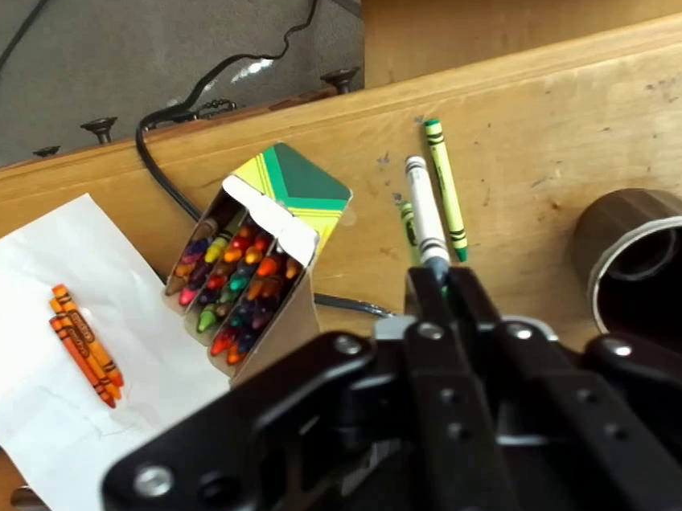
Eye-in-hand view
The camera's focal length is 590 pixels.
Q: The loose green crayon at (447, 187) is less than 70 centimeters from camera, true? Return a boolean.
A: true
Q: Give me the difference in range between point (83, 492) and point (529, 358), the first being farther. Tell me briefly.
A: Estimated 36.8 centimeters.
Q: What's the camera's distance to point (266, 216)? Tell me briefly.
A: 27.2 centimeters or so.
Q: distance camera point (428, 150)
Tell me briefly.
A: Close to 35.0 centimeters.
Q: What's the z-distance of point (606, 414) from the camera? Tell me briefly.
A: The camera is 9.4 centimeters from point (606, 414).
